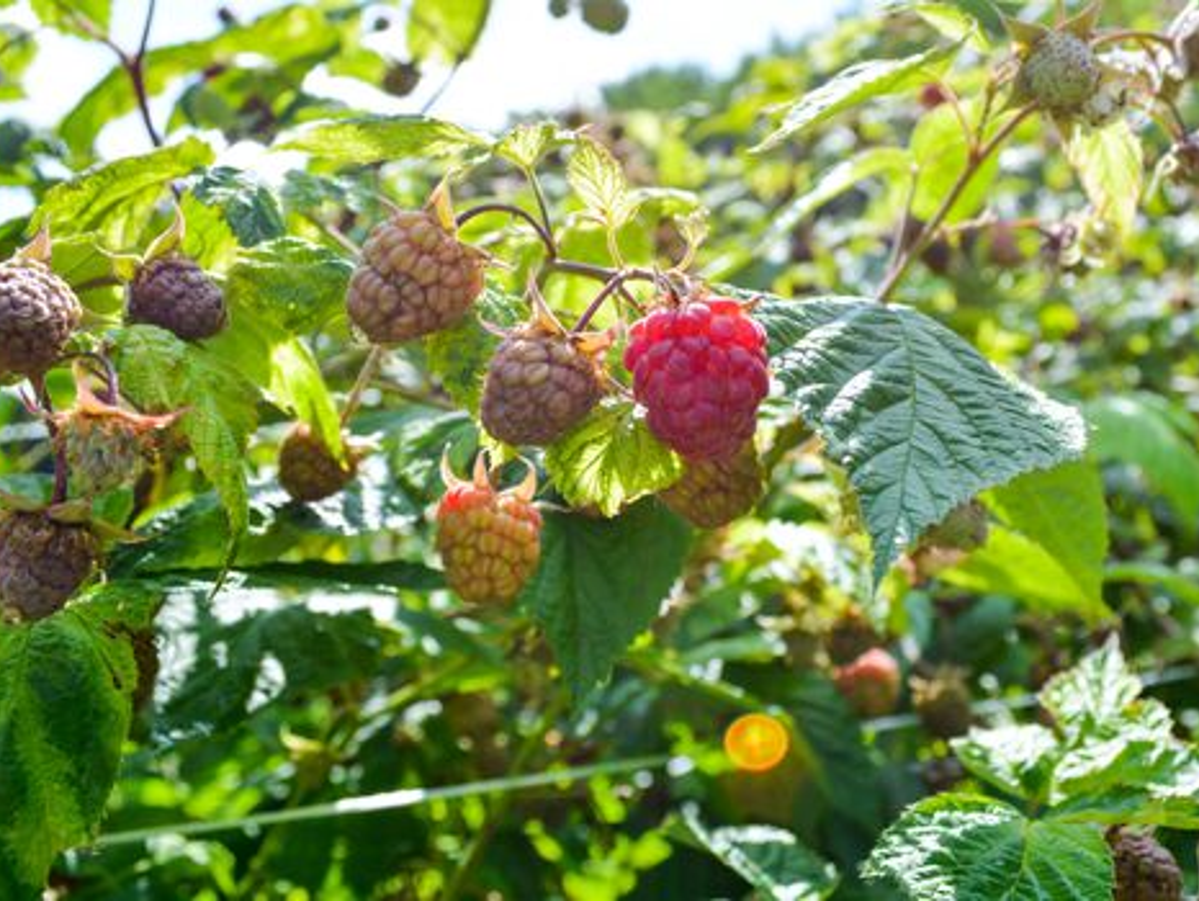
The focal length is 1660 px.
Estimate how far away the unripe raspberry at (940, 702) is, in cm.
46.9
